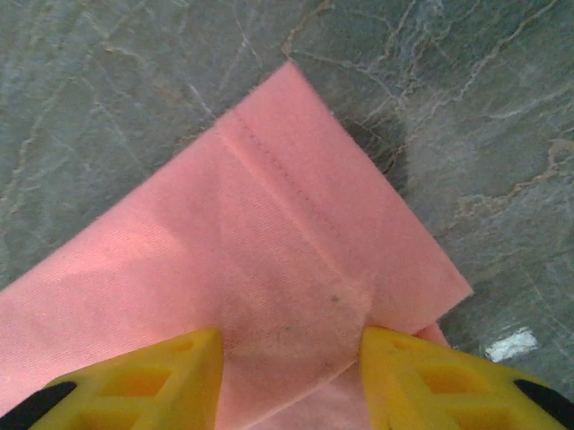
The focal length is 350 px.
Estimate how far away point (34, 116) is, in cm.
10.0
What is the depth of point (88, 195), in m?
0.101
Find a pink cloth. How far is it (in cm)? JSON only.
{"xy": [270, 236], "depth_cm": 8.5}
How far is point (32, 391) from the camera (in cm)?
10.4
